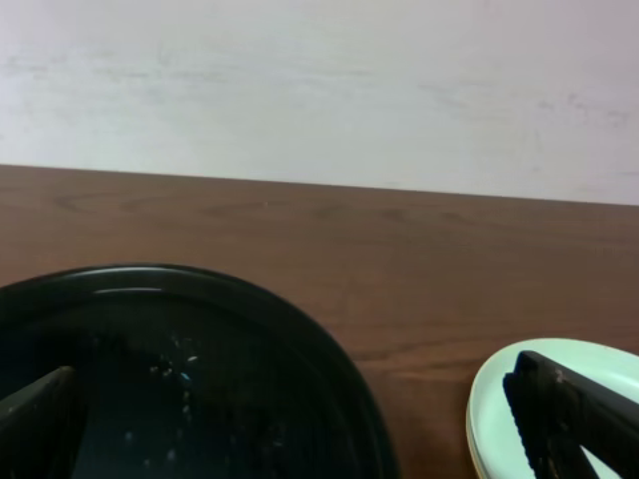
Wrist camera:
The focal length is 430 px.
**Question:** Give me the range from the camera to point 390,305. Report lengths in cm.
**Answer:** approx. 39.9 centimeters

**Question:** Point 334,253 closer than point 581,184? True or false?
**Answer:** true

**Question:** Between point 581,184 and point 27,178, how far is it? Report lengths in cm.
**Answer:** approx. 77.2 centimeters

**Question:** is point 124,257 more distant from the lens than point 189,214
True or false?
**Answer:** false

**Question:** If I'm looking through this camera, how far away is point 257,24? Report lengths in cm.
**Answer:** approx. 50.7 centimeters

